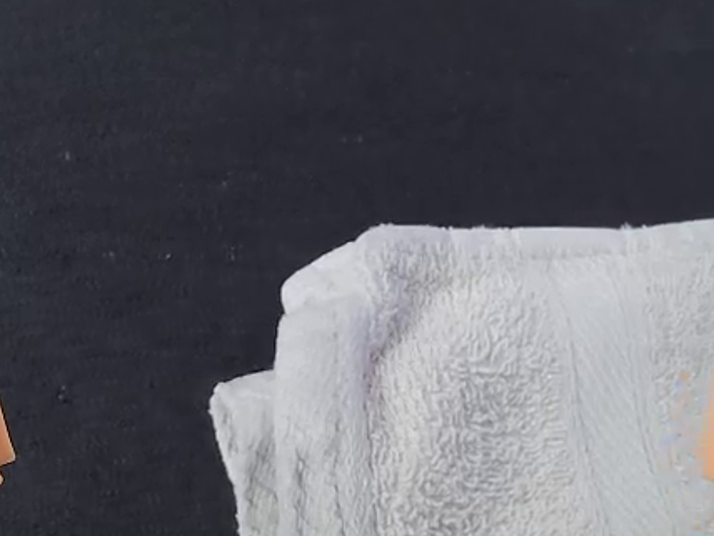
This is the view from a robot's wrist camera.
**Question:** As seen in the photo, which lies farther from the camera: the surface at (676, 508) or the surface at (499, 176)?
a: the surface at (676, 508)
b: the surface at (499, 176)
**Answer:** b

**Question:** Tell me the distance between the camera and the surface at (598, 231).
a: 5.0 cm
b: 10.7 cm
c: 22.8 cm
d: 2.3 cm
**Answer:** c

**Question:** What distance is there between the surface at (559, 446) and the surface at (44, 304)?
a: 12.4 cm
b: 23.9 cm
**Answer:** a

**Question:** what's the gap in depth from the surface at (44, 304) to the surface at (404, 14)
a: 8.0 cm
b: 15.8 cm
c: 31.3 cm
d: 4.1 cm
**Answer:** d

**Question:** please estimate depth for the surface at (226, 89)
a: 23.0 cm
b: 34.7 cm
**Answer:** a

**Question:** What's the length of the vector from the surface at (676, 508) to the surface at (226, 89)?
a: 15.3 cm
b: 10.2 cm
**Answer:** a

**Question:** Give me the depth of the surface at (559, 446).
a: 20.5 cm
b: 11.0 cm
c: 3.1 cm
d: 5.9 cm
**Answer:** a

